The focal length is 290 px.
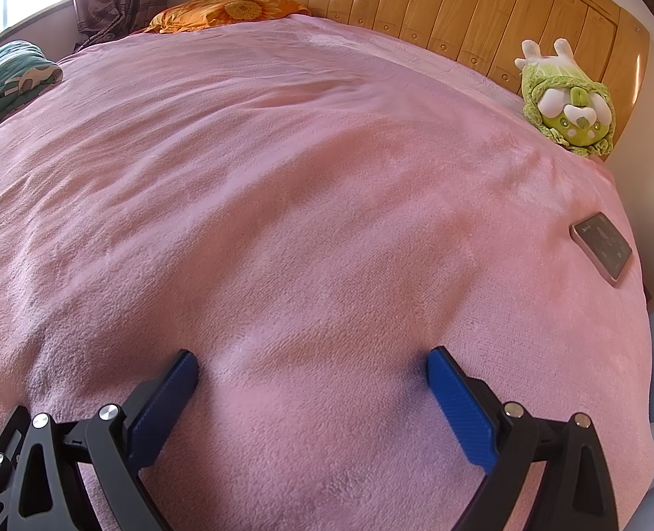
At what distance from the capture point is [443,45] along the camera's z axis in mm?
514

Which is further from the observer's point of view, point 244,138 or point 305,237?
point 244,138

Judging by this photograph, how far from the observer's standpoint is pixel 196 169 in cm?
14.8

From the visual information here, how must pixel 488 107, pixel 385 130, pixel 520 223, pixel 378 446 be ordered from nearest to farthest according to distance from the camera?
pixel 378 446
pixel 520 223
pixel 385 130
pixel 488 107

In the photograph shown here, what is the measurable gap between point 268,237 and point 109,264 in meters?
0.080

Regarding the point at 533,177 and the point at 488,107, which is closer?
the point at 533,177

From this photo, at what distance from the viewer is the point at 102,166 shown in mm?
147

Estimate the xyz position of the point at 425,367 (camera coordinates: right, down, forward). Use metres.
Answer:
(0.037, 0.038, 0.097)

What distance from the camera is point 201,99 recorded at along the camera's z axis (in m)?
0.213

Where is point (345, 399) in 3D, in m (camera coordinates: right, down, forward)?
(0.006, 0.044, 0.086)

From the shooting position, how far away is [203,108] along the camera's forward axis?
20.1cm

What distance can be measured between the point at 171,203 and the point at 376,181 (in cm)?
11.5

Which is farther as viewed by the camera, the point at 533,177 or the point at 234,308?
the point at 533,177

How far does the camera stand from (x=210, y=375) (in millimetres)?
89

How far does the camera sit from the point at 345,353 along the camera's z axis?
9.6 cm

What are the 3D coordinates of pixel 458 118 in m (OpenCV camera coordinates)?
(0.152, -0.169, 0.269)

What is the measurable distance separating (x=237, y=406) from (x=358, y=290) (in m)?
0.063

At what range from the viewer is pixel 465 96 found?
13.87 inches

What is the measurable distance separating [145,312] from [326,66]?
37.5cm

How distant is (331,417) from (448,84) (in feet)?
1.709

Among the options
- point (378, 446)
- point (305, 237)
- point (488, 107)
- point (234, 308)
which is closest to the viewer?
point (378, 446)

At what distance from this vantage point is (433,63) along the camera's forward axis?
469 mm

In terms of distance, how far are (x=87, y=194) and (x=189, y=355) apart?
0.462ft
